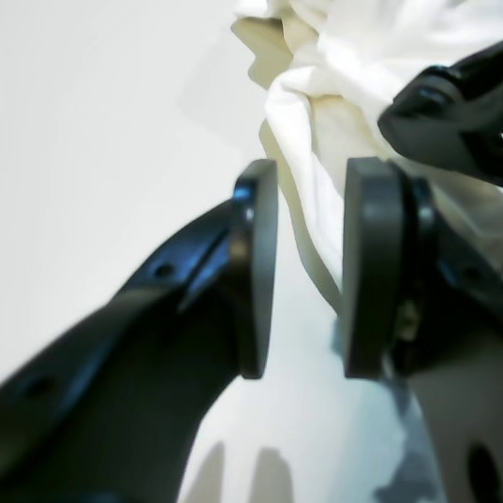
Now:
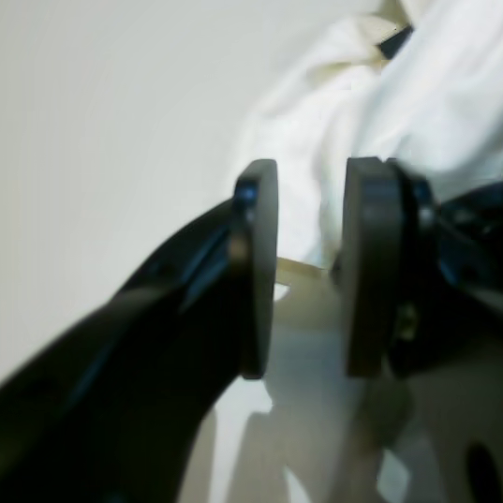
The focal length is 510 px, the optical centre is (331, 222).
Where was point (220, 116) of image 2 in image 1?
out of view
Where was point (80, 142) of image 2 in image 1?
out of view
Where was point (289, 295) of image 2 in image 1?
hidden
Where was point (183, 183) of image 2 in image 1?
out of view
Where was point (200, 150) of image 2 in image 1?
out of view
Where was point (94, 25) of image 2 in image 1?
out of view
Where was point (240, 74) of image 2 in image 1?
out of view
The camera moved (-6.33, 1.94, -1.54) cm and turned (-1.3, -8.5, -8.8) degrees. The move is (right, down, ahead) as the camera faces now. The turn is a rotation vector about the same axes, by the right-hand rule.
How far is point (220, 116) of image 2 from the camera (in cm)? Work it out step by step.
Match in image 1: out of view, so can't triangulate
Depth by eye ~ 24.7 cm
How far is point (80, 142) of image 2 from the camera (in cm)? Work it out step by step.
Match in image 1: out of view, so can't triangulate
Depth by eye ~ 22.1 cm
